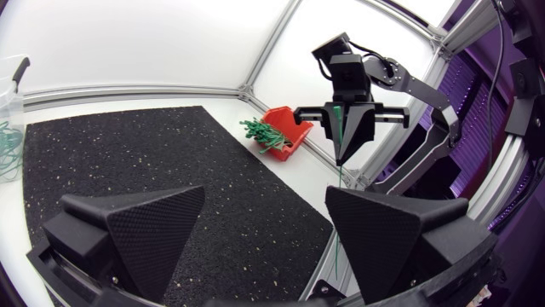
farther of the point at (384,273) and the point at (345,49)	The point at (345,49)
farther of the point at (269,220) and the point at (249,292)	The point at (269,220)
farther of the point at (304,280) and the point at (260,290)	The point at (304,280)
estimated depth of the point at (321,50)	28cm
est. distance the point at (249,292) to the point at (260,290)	2cm
